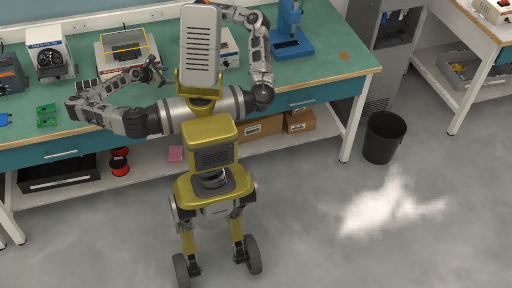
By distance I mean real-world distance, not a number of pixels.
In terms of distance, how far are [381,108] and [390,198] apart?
2.154 feet

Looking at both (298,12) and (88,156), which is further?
(88,156)

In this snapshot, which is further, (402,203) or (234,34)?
(402,203)

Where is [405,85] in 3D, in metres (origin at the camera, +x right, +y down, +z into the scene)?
(1.119, -0.438, 3.403)

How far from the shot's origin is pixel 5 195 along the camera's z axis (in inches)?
94.50

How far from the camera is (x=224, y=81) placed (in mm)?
2162

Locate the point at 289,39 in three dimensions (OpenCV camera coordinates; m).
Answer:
(0.172, -0.536, 2.332)

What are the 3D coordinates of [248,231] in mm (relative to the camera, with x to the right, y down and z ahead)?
(-42, 489, 2541)

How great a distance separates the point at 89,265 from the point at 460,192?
2.176 meters

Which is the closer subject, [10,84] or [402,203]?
[10,84]

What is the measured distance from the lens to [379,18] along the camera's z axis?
2.458 meters

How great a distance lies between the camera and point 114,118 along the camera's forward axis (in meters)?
1.520

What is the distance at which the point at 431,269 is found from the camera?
2.422m

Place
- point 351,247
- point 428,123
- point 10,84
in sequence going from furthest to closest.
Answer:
point 428,123 → point 351,247 → point 10,84

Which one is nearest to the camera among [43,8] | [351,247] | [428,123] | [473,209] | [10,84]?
[10,84]

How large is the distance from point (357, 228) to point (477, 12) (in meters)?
1.423

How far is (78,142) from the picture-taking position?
2019 millimetres

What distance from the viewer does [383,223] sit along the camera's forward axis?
2.602m

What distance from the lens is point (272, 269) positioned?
2.395 metres

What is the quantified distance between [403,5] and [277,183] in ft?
4.033

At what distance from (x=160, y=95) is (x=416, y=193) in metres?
1.642

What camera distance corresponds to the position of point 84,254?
7.935ft

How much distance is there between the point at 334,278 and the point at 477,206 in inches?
40.08
